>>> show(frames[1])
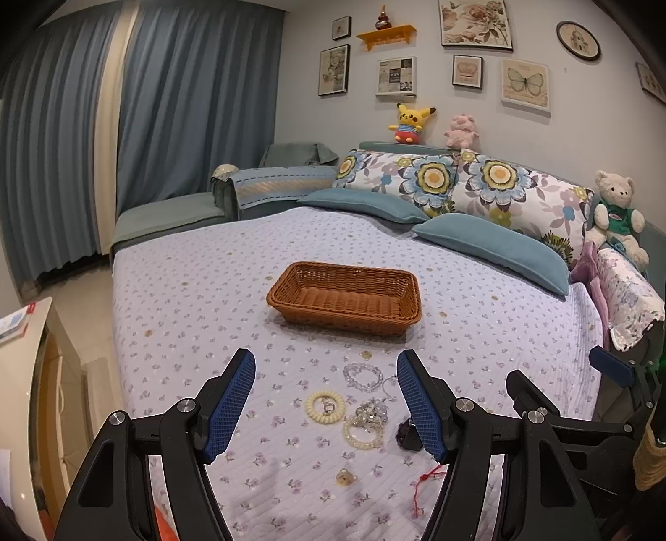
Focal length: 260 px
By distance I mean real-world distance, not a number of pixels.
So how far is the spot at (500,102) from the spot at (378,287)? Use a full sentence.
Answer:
In the real scene, the spot at (500,102) and the spot at (378,287) are separated by 50.9 inches, point to point.
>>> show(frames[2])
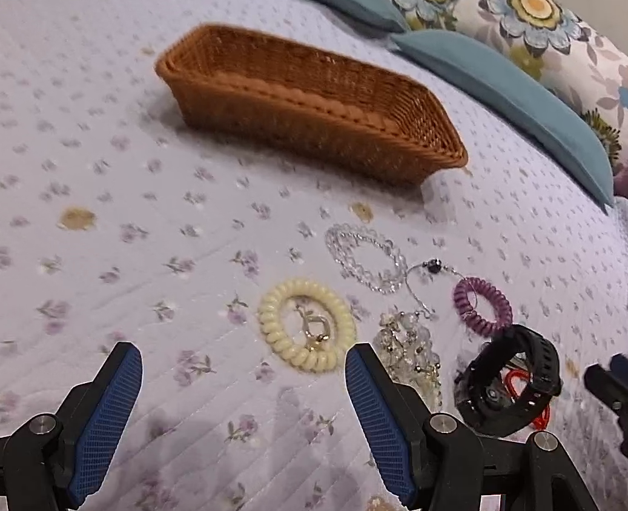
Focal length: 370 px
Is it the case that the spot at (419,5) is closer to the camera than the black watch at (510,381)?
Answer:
No.
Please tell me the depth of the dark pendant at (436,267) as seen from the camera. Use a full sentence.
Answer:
Measured from the camera, the dark pendant at (436,267) is 11.4 inches away.
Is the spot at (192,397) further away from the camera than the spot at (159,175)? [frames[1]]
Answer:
No.
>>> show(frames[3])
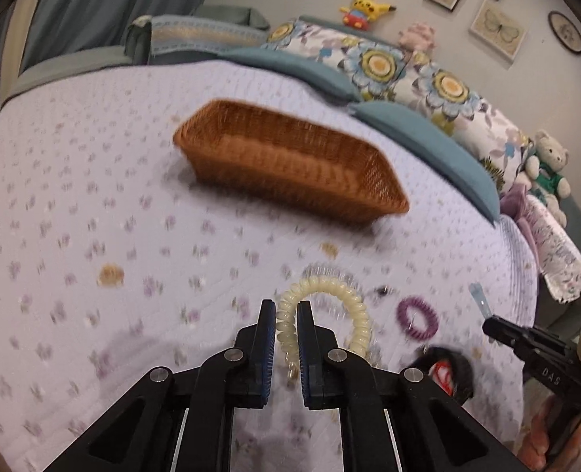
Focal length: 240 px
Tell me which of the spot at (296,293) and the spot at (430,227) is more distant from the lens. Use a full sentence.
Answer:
As for the spot at (296,293) and the spot at (430,227), the farther away is the spot at (430,227).
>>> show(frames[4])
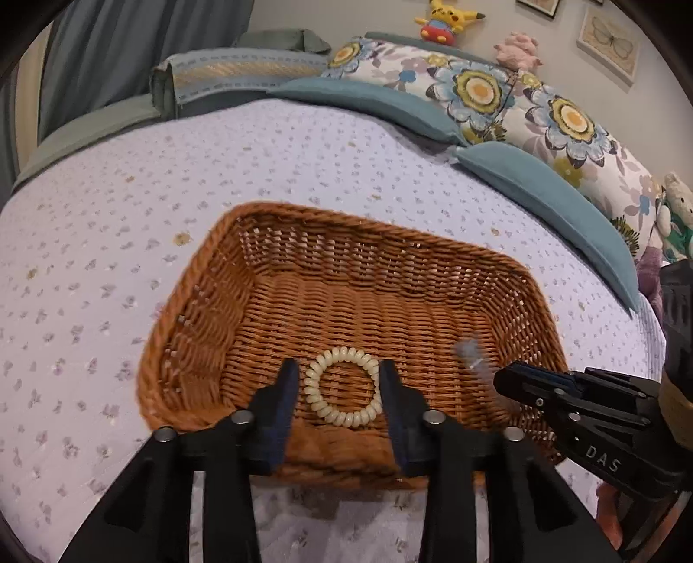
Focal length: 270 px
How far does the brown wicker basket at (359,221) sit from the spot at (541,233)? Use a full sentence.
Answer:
The brown wicker basket at (359,221) lies at a distance from the spot at (541,233) of about 19.2 inches.
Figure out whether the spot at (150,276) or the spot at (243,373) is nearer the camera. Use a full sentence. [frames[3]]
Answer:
Of the spot at (243,373) and the spot at (150,276), the lower depth value goes to the spot at (243,373).
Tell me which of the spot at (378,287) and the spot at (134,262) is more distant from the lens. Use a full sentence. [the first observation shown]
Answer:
Between the spot at (378,287) and the spot at (134,262), the object deeper in the scene is the spot at (134,262).
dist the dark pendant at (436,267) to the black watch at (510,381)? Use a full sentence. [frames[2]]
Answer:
The actual distance between the dark pendant at (436,267) and the black watch at (510,381) is close to 4.2 inches.
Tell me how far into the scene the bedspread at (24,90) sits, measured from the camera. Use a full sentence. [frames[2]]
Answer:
The camera's distance to the bedspread at (24,90) comes out to 10.1 inches.
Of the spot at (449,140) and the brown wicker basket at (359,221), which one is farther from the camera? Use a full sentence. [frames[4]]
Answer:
Measured from the camera, the farther of the brown wicker basket at (359,221) and the spot at (449,140) is the spot at (449,140).
